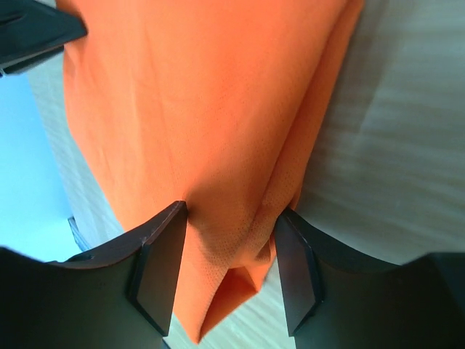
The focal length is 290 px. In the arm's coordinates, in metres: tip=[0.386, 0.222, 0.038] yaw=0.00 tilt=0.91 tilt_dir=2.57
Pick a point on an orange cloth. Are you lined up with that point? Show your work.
Orange cloth: at (197, 98)
Going straight down, the gripper lands at: (228, 208)
Error right in the image ~ -0.019 m
Error up in the image ~ 0.054 m
Image right, in the arm's axes = (cos(yaw), sin(yaw)) = (cos(0.00), sin(0.00)) = (1.000, 0.000)
Image up, in the arm's axes = (-sin(yaw), cos(yaw)) = (0.000, 1.000)
Move = error right * image right + error up * image up = -0.019 * (1.000, 0.000) + 0.054 * (0.000, 1.000) = (-0.019, 0.054) m
Target = tip + move = (0.386, 0.222) + (-0.019, 0.054) = (0.367, 0.276) m
Distance to move = sqrt((-0.019)**2 + 0.054**2) = 0.057 m
Lined up (within 0.02 m)? 0.057 >= 0.02, so no
